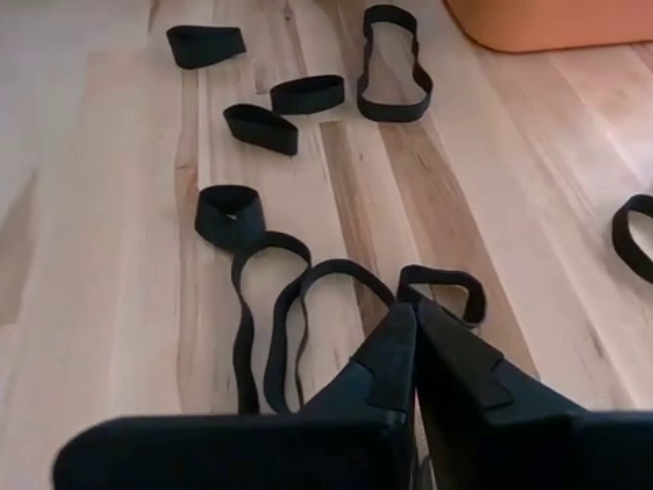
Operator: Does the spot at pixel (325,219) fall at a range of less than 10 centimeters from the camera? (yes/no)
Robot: No
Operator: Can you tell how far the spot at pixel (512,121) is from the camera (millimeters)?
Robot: About 335 millimeters
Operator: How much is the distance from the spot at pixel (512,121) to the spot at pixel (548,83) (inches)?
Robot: About 2.6 inches
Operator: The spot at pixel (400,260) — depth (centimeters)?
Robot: About 26.7 centimeters
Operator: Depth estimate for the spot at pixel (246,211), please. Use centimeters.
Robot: About 25.9 centimeters
